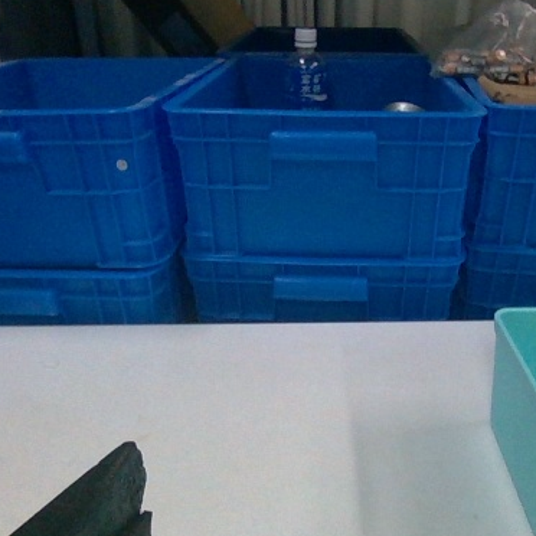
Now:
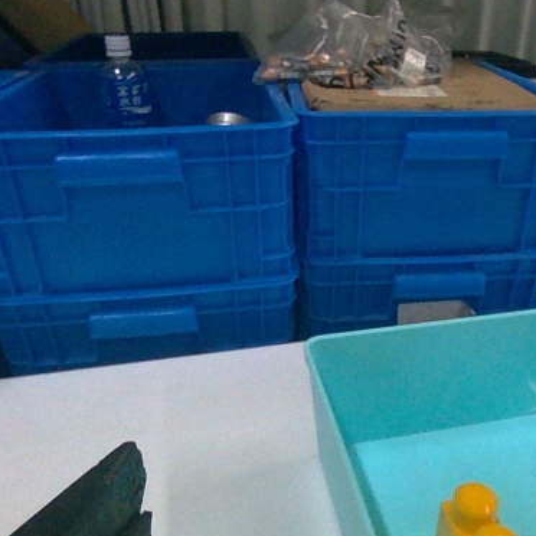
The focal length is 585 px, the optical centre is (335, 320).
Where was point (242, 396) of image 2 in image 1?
[412, 363]
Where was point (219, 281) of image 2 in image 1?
[392, 257]
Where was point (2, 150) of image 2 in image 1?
[227, 124]
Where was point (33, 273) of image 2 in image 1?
[233, 234]
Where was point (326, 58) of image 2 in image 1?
[502, 55]
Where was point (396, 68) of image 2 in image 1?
out of view
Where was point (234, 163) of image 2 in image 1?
[424, 147]
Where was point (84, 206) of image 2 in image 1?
[286, 178]
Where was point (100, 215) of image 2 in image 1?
[298, 187]
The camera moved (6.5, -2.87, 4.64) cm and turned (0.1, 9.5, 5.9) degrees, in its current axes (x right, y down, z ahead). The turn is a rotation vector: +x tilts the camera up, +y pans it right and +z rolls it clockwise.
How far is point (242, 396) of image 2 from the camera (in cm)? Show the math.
Same point in image 1: (412, 363)
Lens distortion: small
Without the rotation = (412, 363) rotated by (-0.1, -9.5, -5.9) degrees = (319, 361)
Parallax in x = 319 - 242 = 77 px
Pixels from centre = 319 - 335 = -16 px
Depth = (focal length * move right - pixels from centre * move ahead) / parallax = (585 * 6.5 - (-16) * 4.64) / 77 = (3802.5 - (-74.24)) / 77 = 3876.74 / 77 = 50.3 cm
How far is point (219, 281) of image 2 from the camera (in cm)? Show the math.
Same point in image 1: (392, 257)
Lens distortion: small
Without the rotation = (392, 257) rotated by (-0.1, -9.5, -5.9) degrees = (288, 258)
Parallax in x = 288 - 219 = 69 px
Pixels from centre = 288 - 335 = -47 px
Depth = (focal length * move right - pixels from centre * move ahead) / parallax = (585 * 6.5 - (-47) * 4.64) / 69 = (3802.5 - (-218.08)) / 69 = 4020.58 / 69 = 58.3 cm
